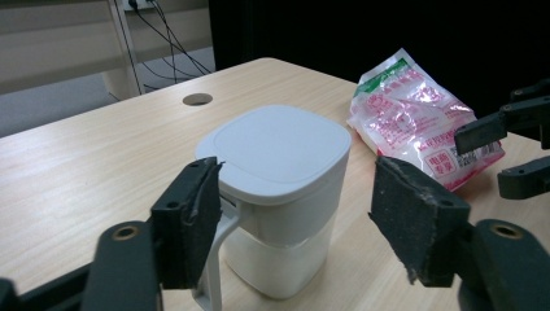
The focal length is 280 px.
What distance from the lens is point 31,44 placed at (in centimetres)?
127.7

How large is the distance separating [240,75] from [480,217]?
0.456 metres

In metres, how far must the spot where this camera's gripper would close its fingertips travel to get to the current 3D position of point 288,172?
0.031

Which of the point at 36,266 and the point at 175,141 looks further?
the point at 175,141

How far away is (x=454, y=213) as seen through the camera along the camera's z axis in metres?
0.067

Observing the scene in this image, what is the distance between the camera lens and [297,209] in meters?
0.147

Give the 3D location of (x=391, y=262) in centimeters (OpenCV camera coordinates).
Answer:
(9.5, 8.8, 23.0)

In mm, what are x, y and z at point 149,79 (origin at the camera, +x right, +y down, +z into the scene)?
(-888, -541, 1987)

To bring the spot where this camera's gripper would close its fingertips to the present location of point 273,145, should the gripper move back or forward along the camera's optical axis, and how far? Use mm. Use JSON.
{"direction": "forward", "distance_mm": 50}

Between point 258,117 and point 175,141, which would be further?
point 175,141

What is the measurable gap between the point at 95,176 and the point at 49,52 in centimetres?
143.6

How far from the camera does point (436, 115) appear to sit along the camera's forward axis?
0.301 metres

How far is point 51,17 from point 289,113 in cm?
159.9

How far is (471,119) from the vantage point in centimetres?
30.8

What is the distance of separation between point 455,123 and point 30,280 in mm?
406

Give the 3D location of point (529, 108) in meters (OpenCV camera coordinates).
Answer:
(0.205, -0.038, 0.225)

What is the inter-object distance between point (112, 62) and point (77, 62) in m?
0.156

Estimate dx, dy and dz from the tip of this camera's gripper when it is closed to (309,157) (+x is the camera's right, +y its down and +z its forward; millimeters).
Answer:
(9, -7, 41)

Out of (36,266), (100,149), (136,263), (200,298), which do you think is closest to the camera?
(136,263)

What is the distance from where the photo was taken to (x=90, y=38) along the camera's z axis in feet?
4.532

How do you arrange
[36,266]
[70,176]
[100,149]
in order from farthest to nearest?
[100,149] → [70,176] → [36,266]

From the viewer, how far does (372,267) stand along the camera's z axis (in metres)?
0.226

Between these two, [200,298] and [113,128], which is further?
[113,128]

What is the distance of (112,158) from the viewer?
0.335 m

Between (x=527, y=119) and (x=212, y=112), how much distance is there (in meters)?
0.371

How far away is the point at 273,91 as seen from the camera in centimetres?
50.5

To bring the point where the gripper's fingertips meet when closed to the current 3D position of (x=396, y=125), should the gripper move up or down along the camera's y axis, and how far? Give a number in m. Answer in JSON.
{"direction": "up", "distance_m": 0.042}
